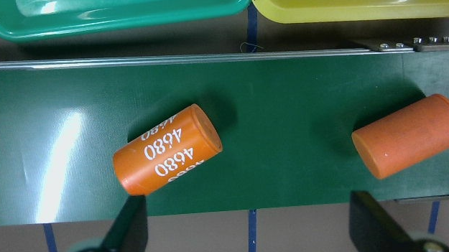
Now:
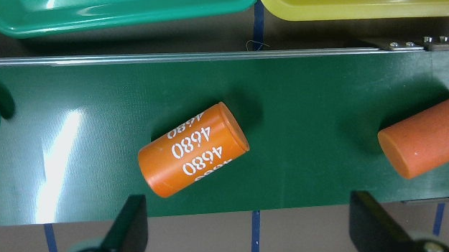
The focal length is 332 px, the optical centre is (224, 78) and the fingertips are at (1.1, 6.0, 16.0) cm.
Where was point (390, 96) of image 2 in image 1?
[363, 97]
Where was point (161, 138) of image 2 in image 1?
[136, 140]
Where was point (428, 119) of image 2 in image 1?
[399, 120]
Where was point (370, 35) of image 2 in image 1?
[361, 36]
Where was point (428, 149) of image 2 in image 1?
[398, 150]
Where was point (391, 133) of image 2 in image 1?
[362, 135]
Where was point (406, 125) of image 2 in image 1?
[378, 126]
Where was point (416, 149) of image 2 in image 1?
[386, 150]
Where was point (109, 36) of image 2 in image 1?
[106, 40]
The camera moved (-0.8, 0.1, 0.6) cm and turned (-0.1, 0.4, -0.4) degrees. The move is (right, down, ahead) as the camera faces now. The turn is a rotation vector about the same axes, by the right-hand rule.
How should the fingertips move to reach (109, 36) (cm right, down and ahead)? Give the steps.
Same point in image 1: (106, 40)
Lens distortion: small
Without the rotation = (106, 40) rotated by (0.1, -0.4, 0.4) degrees = (104, 38)
Parallax in x = 104 - 109 = -5 px, too small to triangulate
Depth ≈ 33.0 cm
Right of the camera = (x - centre x) × depth / focal length = (109 - 224) × 33.0 / 332 = -11.4 cm
Down from the camera = (y - centre y) × depth / focal length = (36 - 78) × 33.0 / 332 = -4.2 cm
From the fingertips = (right, down, depth) - fingertips = (-11.4, -4.2, 33.0) - (1.1, 6.0, 16.0) = (-12.5, -10.2, 17.0) cm
Would the fingertips close on that exact spot? no
